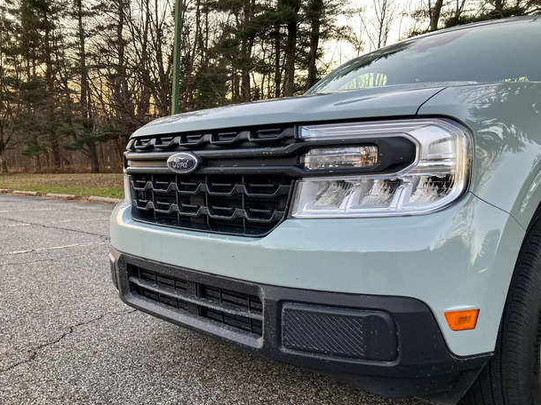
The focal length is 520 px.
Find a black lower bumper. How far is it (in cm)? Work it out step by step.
Pixel: (307, 328)
Edge pixels: (113, 274), (478, 373)
Span in pixels = √((478 − 113)² + (373 − 274)²) = 378 px
Physical span ≈ 117.8 cm
Distance from the camera = focal length × physical span ÷ span in pixels = 520 × 117.8 ÷ 378 = 162.1 cm
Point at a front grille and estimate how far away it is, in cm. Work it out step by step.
Pixel: (218, 181)
Edge pixels: (130, 185), (295, 174)
Span in pixels = √((295 − 130)² + (185 − 174)²) = 165 px
Physical span ≈ 60.3 cm
Distance from the camera = focal length × physical span ÷ span in pixels = 520 × 60.3 ÷ 165 = 190.0 cm
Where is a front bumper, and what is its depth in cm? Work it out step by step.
Pixel: (360, 260)
Edge pixels: (111, 239), (513, 267)
Span in pixels = √((513 − 111)² + (267 − 239)²) = 403 px
Physical span ≈ 118.6 cm
Distance from the camera = focal length × physical span ÷ span in pixels = 520 × 118.6 ÷ 403 = 153.0 cm
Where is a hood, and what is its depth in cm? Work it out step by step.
Pixel: (300, 108)
Edge pixels: (135, 132), (444, 87)
Span in pixels = √((444 − 135)² + (132 − 87)²) = 312 px
Physical span ≈ 103.8 cm
Distance from the camera = focal length × physical span ÷ span in pixels = 520 × 103.8 ÷ 312 = 173.0 cm
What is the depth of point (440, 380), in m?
1.57
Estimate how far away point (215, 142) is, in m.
1.87
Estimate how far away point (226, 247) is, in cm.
179.1
